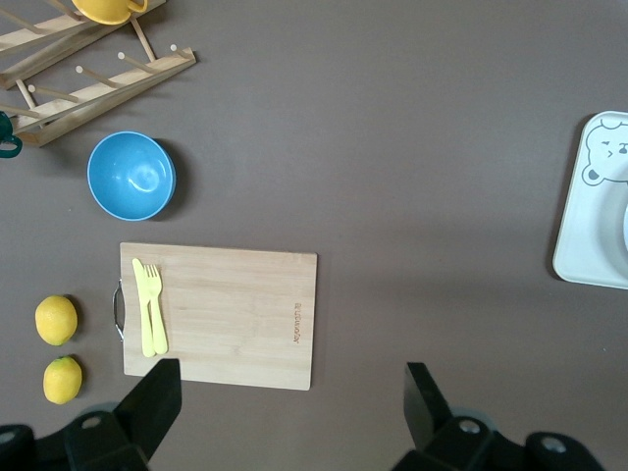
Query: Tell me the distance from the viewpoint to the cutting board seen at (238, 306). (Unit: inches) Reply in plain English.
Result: The cutting board seen at (238, 306) has a depth from the camera of 25.2 in.
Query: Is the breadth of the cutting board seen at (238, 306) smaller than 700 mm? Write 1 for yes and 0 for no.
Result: 1
